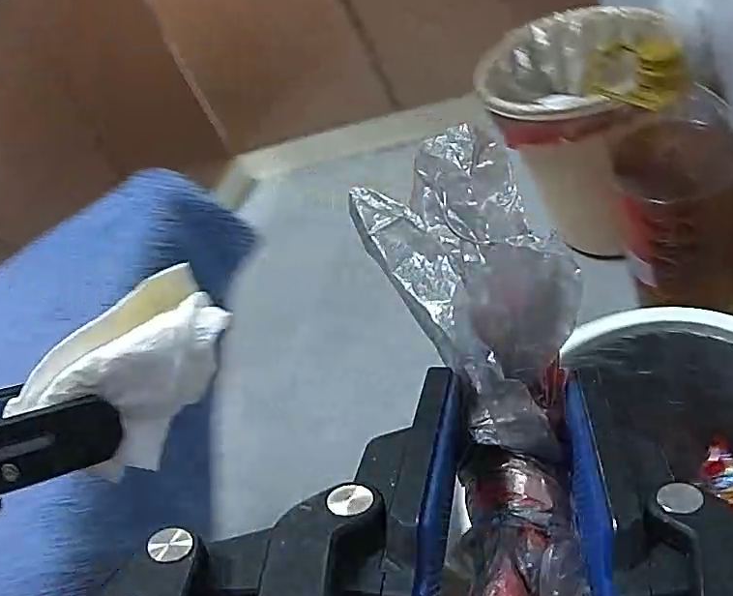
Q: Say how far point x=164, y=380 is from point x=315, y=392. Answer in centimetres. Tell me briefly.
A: Taking depth into account, point x=164, y=380 and point x=315, y=392 are 73.5 cm apart.
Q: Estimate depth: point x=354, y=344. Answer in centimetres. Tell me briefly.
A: Point x=354, y=344 appears at a camera distance of 91.3 cm.
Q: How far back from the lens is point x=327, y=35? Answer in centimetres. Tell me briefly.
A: From where the picture was taken, point x=327, y=35 is about 108.1 cm away.
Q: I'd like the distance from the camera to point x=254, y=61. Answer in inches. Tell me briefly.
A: The z-distance from the camera to point x=254, y=61 is 46.1 in.
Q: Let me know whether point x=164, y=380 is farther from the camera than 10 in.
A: no
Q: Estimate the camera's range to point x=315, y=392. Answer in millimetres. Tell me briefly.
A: From the lens, point x=315, y=392 is about 885 mm away.
